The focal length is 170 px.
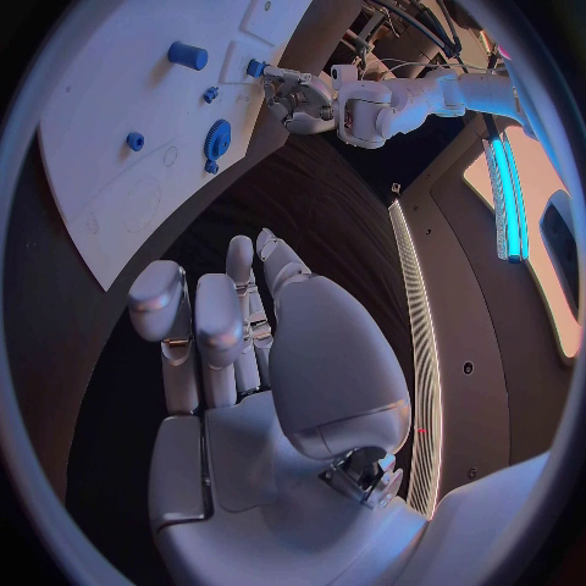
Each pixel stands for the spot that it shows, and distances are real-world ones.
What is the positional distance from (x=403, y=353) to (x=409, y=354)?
12.3cm

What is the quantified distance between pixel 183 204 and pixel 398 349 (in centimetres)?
135.0

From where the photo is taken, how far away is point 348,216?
1426 millimetres

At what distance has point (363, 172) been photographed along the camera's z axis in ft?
7.908

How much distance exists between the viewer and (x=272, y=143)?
1.698 feet

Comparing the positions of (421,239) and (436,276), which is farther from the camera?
(421,239)

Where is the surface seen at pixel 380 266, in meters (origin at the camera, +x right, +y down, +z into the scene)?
(0.837, -0.193, 1.362)

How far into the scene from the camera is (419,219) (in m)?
1.794

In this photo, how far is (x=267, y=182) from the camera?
3.357 ft

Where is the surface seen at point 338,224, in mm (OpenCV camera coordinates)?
(407, -452, 1260)

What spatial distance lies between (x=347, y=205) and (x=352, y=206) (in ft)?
0.318

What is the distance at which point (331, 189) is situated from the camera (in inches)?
58.80

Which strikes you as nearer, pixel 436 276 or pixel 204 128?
pixel 204 128

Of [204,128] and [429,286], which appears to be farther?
[429,286]

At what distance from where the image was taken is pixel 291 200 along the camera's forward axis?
3.488 feet

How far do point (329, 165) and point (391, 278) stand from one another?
1345 mm

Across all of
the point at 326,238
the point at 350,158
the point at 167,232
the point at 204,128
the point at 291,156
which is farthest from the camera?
the point at 350,158

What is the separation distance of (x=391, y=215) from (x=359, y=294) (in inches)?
86.97

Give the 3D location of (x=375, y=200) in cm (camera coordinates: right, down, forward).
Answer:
(138.5, -118.5, 226.1)

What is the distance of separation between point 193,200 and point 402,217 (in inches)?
112.07

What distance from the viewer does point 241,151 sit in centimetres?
33.6

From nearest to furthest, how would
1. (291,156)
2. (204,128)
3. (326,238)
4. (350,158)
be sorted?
(204,128)
(326,238)
(291,156)
(350,158)

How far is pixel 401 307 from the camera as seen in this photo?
4.267 ft
